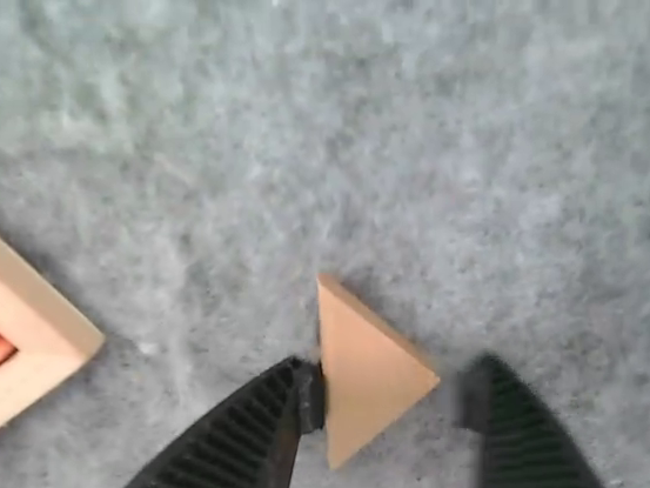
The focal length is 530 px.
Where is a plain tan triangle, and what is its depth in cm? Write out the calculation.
Pixel: (366, 366)
Endpoints: (324, 371), (432, 364)
Size in pixels = sqrt((432 - 324)^2 + (371 - 364)^2) = 108 px
Physical size: about 2.3 cm
Depth = focal length * physical size / size in pixels = 530 * 2.3 / 108 = 11.3 cm
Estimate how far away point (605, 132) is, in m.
0.10
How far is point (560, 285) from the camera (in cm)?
11.1
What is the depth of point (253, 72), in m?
0.09
